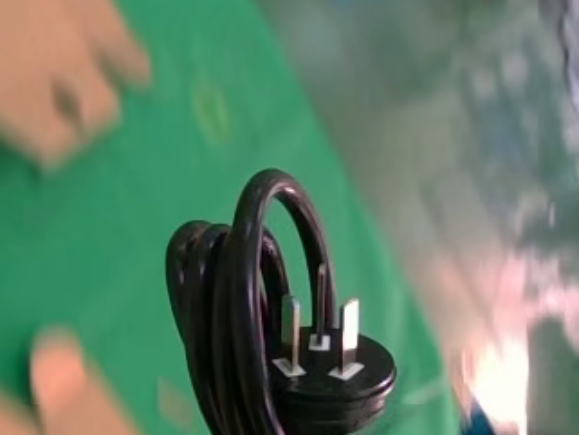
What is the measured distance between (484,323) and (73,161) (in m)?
3.119

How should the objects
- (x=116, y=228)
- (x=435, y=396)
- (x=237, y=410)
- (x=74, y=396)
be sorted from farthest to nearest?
(x=435, y=396) > (x=116, y=228) > (x=74, y=396) > (x=237, y=410)

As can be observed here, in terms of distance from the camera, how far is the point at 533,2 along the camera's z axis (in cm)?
571.3

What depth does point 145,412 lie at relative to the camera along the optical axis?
42.6 cm

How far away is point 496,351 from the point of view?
3413 millimetres

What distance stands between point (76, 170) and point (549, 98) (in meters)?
5.464

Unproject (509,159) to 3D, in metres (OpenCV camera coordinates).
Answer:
(1.308, -0.343, 4.299)

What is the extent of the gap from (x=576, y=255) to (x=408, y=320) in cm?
435.5

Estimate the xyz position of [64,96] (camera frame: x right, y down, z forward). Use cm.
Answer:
(-13.3, -7.1, 41.2)

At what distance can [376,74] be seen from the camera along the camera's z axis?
3.088m

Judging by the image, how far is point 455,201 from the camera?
344.0cm

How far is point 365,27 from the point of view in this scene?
3.132 meters

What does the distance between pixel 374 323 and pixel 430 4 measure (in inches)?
141.26

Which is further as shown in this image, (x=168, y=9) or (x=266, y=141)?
(x=266, y=141)

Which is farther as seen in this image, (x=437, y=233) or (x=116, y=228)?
(x=437, y=233)

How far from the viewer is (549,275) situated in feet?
14.012

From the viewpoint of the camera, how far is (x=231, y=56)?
0.625 meters

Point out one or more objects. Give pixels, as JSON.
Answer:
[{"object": "black power cable", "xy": [244, 342]}]
